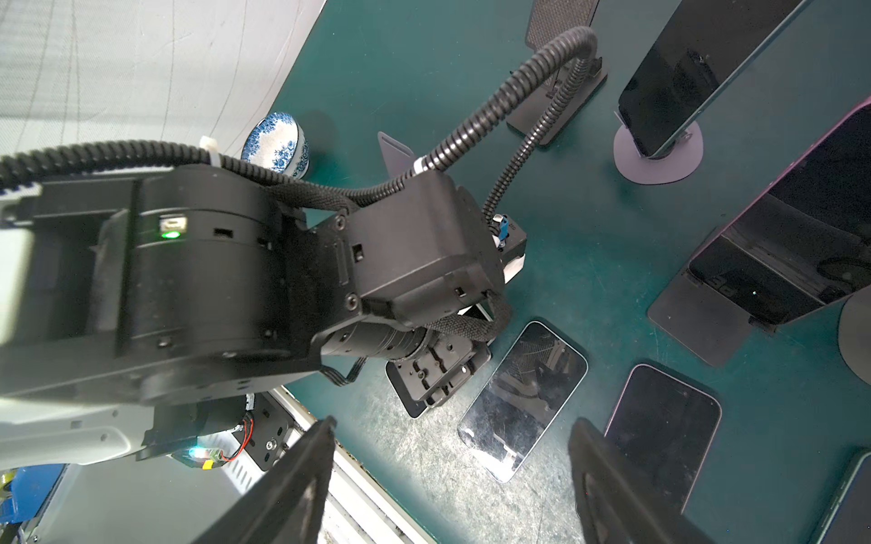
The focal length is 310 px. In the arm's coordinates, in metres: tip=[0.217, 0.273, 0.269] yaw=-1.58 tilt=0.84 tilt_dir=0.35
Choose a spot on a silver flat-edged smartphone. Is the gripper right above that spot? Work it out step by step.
Silver flat-edged smartphone: pixel (509, 416)
Where the gripper would land: (534, 384)
Error right in the picture ≈ -0.028 m
Error up in the picture ≈ -0.029 m
Picture right, in the arm's axes = (cos(yaw), sin(yaw)) = (cos(-1.58), sin(-1.58)) = (-0.009, -1.000)
Picture up, in the arm's axes = (-sin(yaw), cos(yaw)) = (1.000, -0.009)
Move = error right × picture right + error up × picture up = -0.028 × (-0.009, -1.000) + (-0.029) × (1.000, -0.009) = (-0.029, 0.028) m
Target = tip + move = (0.217, 0.273) + (-0.029, 0.028) = (0.188, 0.301) m
Length of the move = √((-0.029)² + 0.028²) = 0.040 m
Lined up (within 0.02 m)? 0.040 ≥ 0.02, so no
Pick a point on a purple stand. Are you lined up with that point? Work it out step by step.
Purple stand: pixel (669, 168)
Where the gripper would land: (534, 384)
Error right in the picture ≈ 0.157 m
Error up in the picture ≈ 0.202 m
Picture right, in the arm's axes = (cos(yaw), sin(yaw)) = (cos(-1.58), sin(-1.58)) = (-0.009, -1.000)
Picture up, in the arm's axes = (-sin(yaw), cos(yaw)) = (1.000, -0.009)
Move = error right × picture right + error up × picture up = 0.157 × (-0.009, -1.000) + 0.202 × (1.000, -0.009) = (0.201, -0.159) m
Target = tip + move = (0.217, 0.273) + (0.201, -0.159) = (0.418, 0.114) m
Length of the move = √(0.201² + (-0.159)²) = 0.256 m
Lined up (within 0.02 m)? 0.256 ≥ 0.02, so no
